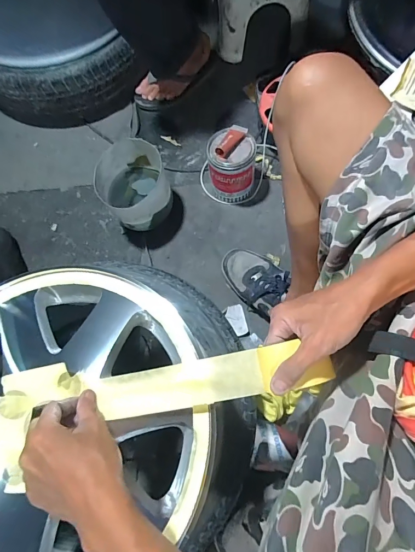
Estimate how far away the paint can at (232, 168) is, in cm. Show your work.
Endpoints: (232, 126), (232, 203)
Actual size ≈ 17.8 cm
Size in pixels = 203 - 126 = 77 px
Focal length ≈ 340 px
Depth = focal length · actual size / size in pixels = 340 · 17.8 / 77 = 78.6 cm
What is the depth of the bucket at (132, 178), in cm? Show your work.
Endpoints: (133, 138), (134, 231)
Actual size ≈ 21.2 cm
Size in pixels = √((134 - 133)² + (231 - 138)²) = 93 px
Depth = focal length · actual size / size in pixels = 340 · 21.2 / 93 = 77.5 cm
